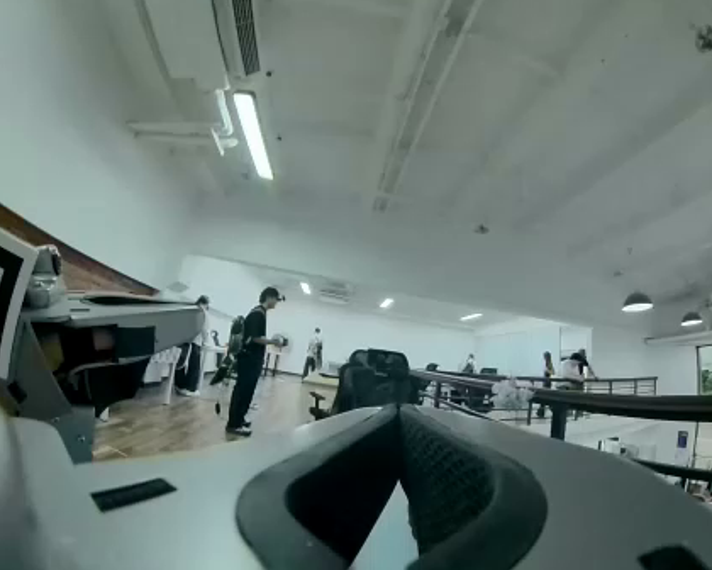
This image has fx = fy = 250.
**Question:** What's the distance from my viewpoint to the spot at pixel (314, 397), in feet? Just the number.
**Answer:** 8.1

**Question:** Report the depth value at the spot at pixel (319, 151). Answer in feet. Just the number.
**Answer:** 10.1

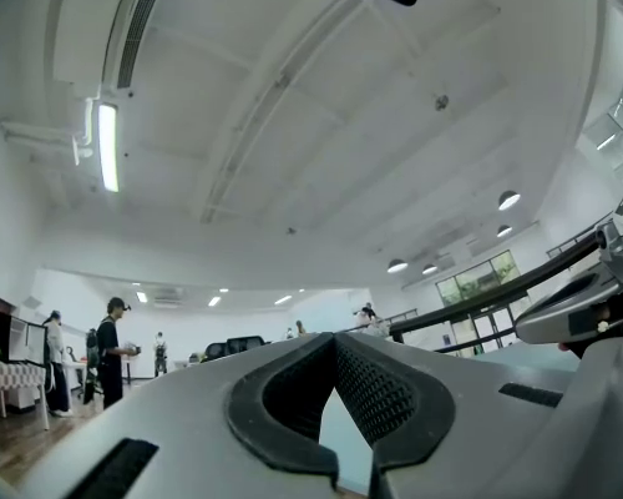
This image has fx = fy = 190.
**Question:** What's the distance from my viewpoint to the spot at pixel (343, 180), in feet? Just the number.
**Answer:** 10.3

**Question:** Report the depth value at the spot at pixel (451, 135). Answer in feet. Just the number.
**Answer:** 7.6

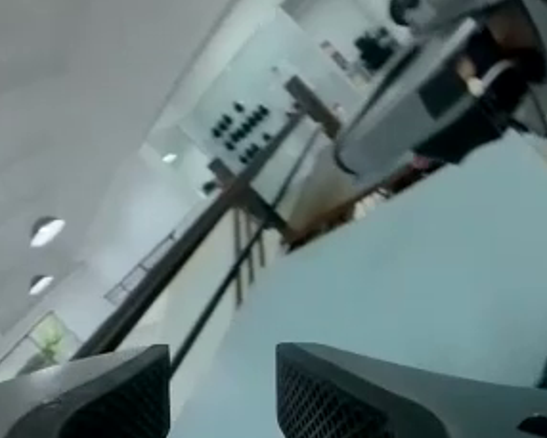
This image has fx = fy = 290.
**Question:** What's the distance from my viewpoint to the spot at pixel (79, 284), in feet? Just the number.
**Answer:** 17.6

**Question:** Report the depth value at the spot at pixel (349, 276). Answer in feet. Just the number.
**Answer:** 1.9

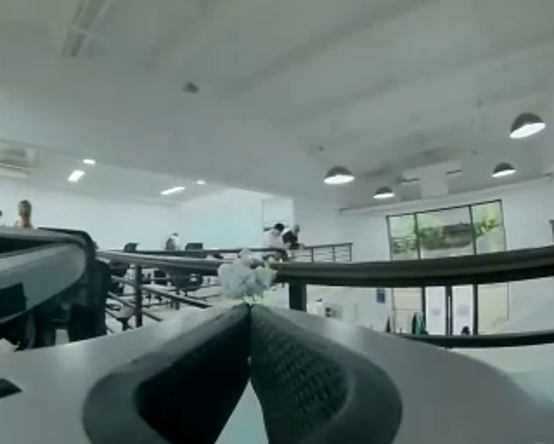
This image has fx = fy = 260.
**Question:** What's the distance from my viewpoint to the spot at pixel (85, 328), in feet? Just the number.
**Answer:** 3.8

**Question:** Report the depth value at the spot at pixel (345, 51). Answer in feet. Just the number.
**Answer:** 9.0

